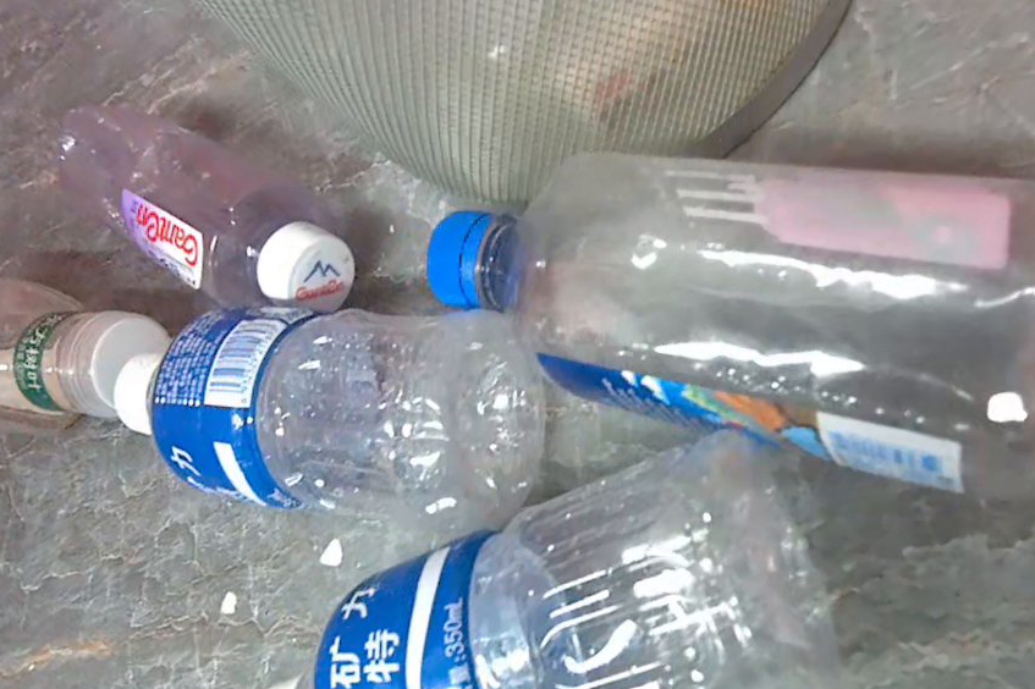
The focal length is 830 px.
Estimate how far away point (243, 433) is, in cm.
25.3
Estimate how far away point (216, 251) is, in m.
0.304
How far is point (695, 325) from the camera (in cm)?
20.0
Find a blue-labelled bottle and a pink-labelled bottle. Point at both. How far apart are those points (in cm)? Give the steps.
Blue-labelled bottle: pixel (545, 650), depth ≈ 18.5 cm
Pink-labelled bottle: pixel (236, 227), depth ≈ 30.4 cm
Difference across the image ≈ 15.2 cm
Depth difference = 30.4 - 18.5 = 11.9 cm
Straight-line distance = √(difference across the image² + depth difference²) = √(15.2² + 11.9²) = 19.3 cm
